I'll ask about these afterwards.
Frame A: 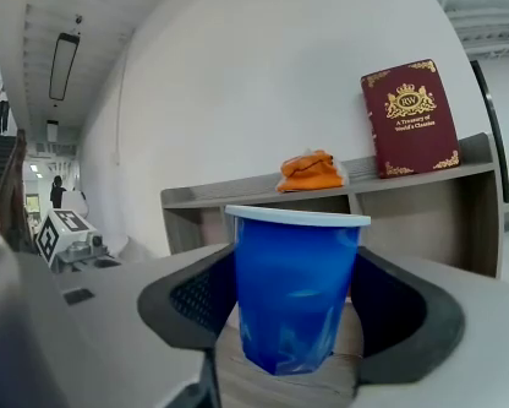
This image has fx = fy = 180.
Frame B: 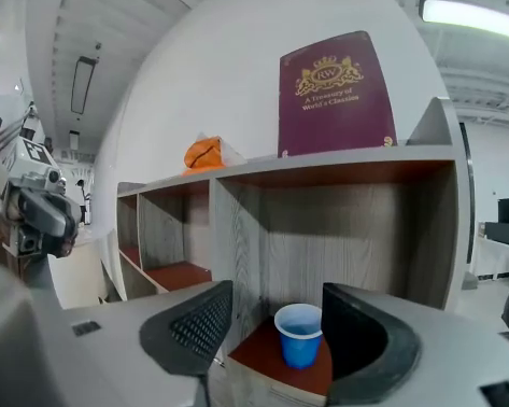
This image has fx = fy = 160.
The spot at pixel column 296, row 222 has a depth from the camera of 28 cm.
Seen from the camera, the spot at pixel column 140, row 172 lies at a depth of 77 cm.
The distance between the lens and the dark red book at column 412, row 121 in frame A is 23 cm.
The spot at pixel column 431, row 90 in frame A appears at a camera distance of 19 cm.
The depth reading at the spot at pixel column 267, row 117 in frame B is 32 cm.
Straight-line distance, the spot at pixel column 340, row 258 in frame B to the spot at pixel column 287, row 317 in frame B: 13 cm.
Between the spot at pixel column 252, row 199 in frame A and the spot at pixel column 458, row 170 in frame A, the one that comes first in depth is the spot at pixel column 458, row 170 in frame A.
